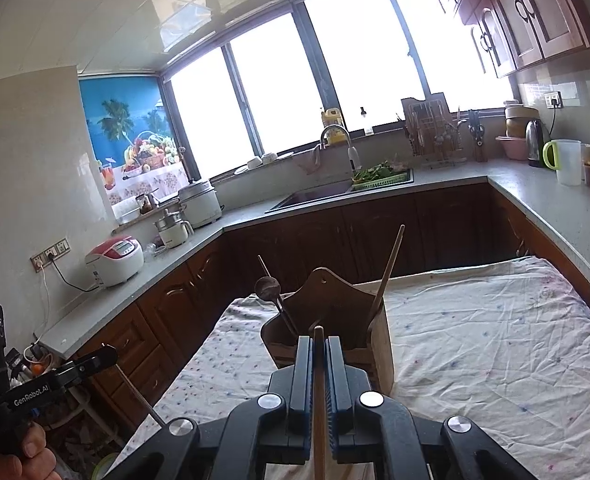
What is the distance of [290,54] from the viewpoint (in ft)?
5.99

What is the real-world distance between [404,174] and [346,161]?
1.488 ft

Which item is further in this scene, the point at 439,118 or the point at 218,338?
the point at 439,118

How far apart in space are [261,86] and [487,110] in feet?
5.33

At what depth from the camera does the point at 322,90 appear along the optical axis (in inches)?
72.32

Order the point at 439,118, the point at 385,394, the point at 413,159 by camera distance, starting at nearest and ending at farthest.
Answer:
the point at 385,394 → the point at 439,118 → the point at 413,159

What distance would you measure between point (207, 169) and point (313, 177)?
3.529ft

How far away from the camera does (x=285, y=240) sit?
5.016ft

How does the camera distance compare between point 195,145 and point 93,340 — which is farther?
point 195,145

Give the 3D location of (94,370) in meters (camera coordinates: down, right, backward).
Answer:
(0.102, -0.171, -0.178)

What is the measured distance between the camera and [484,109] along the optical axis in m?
1.45

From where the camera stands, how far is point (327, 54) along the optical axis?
1737 millimetres

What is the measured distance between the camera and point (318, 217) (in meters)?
1.41

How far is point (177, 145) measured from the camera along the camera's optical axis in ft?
7.61

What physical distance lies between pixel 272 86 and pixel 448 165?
1.39 meters

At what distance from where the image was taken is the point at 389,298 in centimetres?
55.3

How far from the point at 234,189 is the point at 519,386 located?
216.9cm

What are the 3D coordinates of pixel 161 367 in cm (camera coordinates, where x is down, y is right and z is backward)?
(54.7, -60.9, -109.5)

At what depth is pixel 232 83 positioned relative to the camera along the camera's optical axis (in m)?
2.04

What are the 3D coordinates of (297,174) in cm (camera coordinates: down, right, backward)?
(-45.1, 1.1, -193.9)

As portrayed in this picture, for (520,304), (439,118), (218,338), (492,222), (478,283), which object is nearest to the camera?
(520,304)

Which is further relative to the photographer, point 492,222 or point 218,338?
point 492,222

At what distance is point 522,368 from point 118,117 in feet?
8.16
